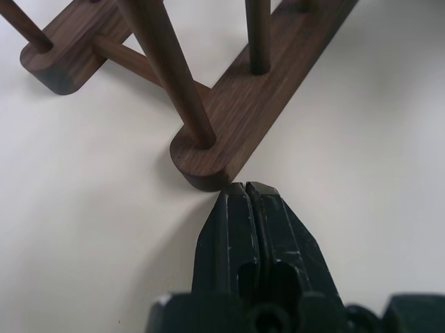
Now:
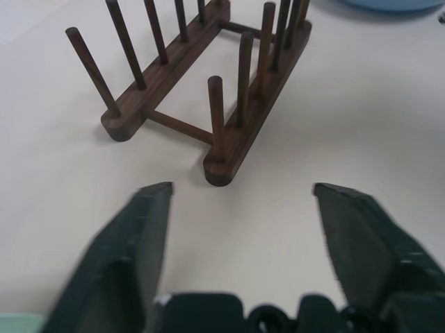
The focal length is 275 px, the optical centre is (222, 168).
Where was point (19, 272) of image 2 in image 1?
out of view
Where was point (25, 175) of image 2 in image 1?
out of view
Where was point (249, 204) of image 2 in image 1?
hidden
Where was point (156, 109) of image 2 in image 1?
[127, 40]
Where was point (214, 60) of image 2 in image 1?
out of view
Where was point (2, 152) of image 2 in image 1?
out of view
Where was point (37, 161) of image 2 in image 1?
out of view
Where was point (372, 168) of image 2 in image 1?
out of view
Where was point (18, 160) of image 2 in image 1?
out of view
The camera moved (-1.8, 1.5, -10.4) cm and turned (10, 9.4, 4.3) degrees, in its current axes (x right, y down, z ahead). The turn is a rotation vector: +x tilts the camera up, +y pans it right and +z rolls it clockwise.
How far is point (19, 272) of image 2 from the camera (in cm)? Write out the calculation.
Match in image 1: out of view, so can't triangulate
Depth by eye ≈ 17.9 cm
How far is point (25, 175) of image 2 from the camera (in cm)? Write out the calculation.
Match in image 1: out of view, so can't triangulate
Depth by eye ≈ 21.5 cm
